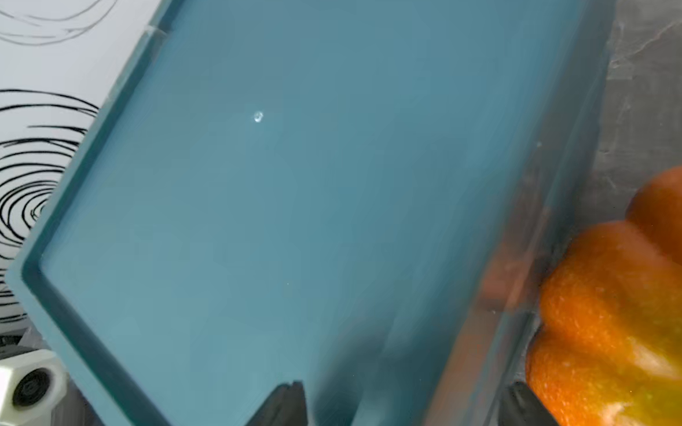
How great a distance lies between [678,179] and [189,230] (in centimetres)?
21.5

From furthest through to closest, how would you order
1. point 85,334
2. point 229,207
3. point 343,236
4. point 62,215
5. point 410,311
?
point 62,215 → point 85,334 → point 229,207 → point 343,236 → point 410,311

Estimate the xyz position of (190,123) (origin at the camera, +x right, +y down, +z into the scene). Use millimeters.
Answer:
(-59, -34, 165)

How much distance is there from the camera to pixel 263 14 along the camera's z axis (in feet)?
0.52

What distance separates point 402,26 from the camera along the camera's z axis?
0.12m

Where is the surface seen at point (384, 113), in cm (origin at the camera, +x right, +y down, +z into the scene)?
(1.4, -2.9, 11.7)

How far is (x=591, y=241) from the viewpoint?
7.15 inches

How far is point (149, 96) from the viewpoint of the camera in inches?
7.30

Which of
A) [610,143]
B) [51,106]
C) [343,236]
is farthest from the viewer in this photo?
[51,106]

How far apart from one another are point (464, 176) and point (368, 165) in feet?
0.10

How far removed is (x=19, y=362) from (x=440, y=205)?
0.29 m

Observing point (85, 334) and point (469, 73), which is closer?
point (469, 73)

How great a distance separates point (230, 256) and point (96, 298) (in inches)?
2.52

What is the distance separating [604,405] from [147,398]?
0.17 m

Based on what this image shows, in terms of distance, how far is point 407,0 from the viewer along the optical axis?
12.2cm

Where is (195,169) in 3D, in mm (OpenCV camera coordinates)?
(-53, -16, 156)

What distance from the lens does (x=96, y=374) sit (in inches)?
5.75

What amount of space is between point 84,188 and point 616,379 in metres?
0.24

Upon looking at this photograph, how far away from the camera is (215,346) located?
128 millimetres

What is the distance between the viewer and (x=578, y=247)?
18.5cm

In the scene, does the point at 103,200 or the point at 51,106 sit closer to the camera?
the point at 103,200

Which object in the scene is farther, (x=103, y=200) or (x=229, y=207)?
(x=103, y=200)

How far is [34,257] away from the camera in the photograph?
0.19 meters
